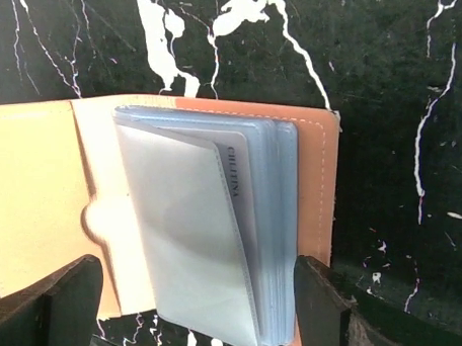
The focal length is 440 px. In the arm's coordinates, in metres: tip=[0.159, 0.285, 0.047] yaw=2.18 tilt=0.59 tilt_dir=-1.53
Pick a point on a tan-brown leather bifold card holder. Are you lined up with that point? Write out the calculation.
Tan-brown leather bifold card holder: at (173, 185)
Spot straight below the gripper: (209, 248)
Error right in the image ≈ -0.015 m
Error up in the image ≈ 0.021 m
Image right, in the arm's axes = (cos(yaw), sin(yaw)) = (cos(2.18), sin(2.18)) = (-0.572, 0.820)
Image up, in the arm's axes = (-sin(yaw), cos(yaw)) = (-0.820, -0.572)
Move = error right × image right + error up × image up = -0.015 × (-0.572, 0.820) + 0.021 × (-0.820, -0.572) = (-0.009, -0.024) m
Target = tip + move = (0.159, 0.285) + (-0.009, -0.024) = (0.150, 0.261) m
Distance to move = √((-0.009)² + (-0.024)²) = 0.026 m
Lined up (within 0.02 m)? 0.026 ≥ 0.02, so no
